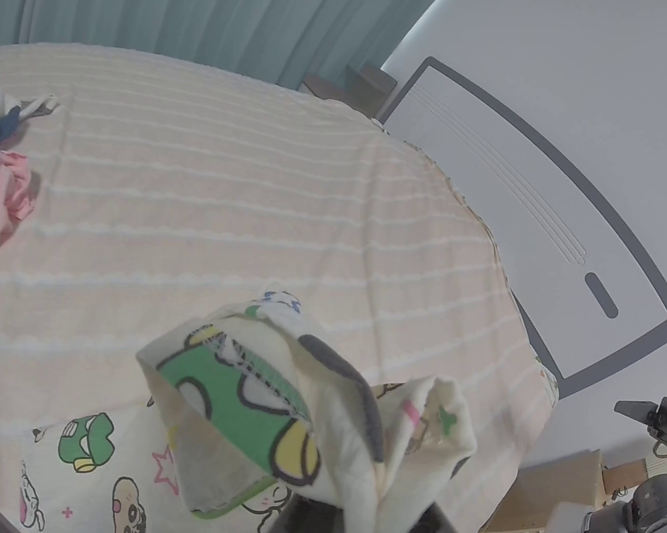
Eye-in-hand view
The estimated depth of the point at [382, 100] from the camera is 128 cm.
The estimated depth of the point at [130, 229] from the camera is 31 cm.
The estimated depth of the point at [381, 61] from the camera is 134 cm.
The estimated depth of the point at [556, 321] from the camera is 66 cm.
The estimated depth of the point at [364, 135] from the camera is 83 cm.
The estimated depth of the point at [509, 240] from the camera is 81 cm.
